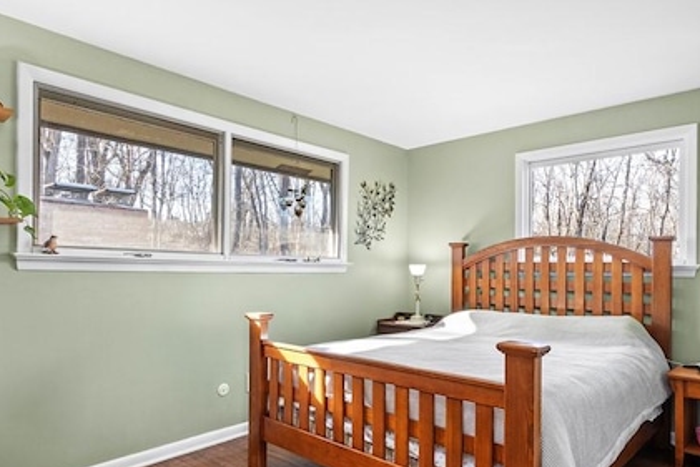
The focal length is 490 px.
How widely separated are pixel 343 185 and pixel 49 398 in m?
2.61

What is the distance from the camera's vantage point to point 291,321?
3716 millimetres

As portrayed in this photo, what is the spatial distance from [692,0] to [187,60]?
2622mm

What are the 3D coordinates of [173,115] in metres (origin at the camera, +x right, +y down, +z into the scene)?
(-1.10, -0.73, 3.12)

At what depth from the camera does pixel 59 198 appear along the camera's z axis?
2680mm

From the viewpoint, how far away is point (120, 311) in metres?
2.80

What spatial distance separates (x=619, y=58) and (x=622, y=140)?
889 mm

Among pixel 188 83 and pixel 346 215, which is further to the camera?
pixel 346 215

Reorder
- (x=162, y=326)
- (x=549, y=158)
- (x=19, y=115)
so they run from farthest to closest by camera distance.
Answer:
(x=549, y=158) → (x=162, y=326) → (x=19, y=115)

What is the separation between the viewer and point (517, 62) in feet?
9.62

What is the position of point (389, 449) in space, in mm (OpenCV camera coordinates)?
(176, 953, 2098)

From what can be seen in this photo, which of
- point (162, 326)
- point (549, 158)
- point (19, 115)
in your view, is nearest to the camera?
point (19, 115)

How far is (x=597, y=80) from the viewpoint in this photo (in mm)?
3179

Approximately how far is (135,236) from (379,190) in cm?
231

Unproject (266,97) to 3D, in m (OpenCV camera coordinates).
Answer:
(-0.59, -0.96, 3.54)

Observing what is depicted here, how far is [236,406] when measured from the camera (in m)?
3.33

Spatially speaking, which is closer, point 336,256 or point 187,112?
point 187,112

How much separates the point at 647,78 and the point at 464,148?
161 centimetres

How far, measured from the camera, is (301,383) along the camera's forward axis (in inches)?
98.1

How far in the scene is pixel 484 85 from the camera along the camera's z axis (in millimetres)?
3295

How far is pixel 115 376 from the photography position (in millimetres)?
2752

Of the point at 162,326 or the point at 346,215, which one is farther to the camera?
the point at 346,215

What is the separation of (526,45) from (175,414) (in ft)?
9.78
